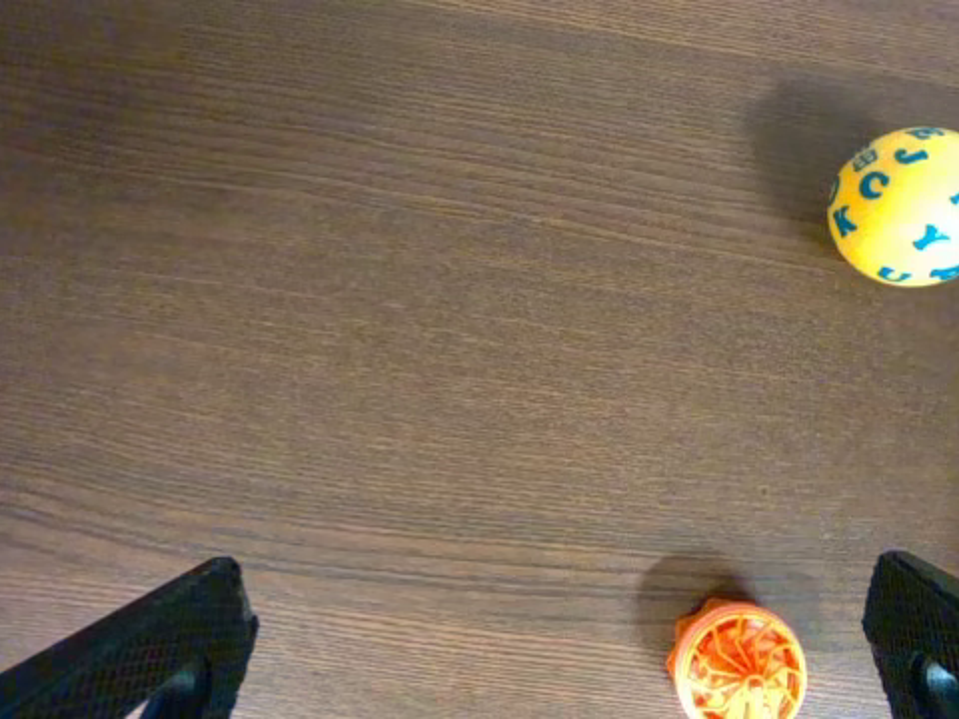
[INFO] sideways and up-down fingertip shift to the orange toy at 738,668: Right: 0.066 m, down: 0.142 m
[INFO] end effector tip to the yellow ball at 916,212 distance: 0.222 m
[INFO] tool tip to the orange toy at 738,668 along axis: 0.100 m
